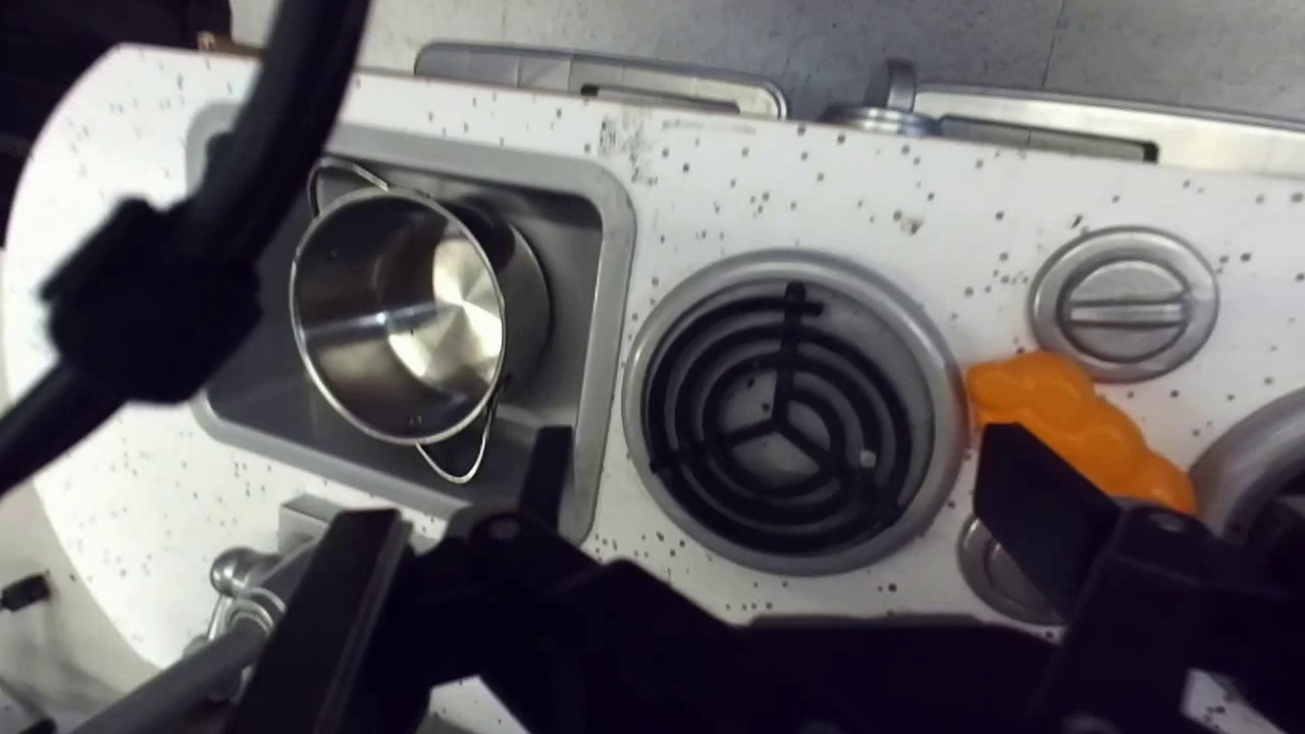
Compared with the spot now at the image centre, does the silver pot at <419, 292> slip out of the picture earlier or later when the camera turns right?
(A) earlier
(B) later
A

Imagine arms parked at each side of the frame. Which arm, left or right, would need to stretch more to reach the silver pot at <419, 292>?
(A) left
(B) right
B

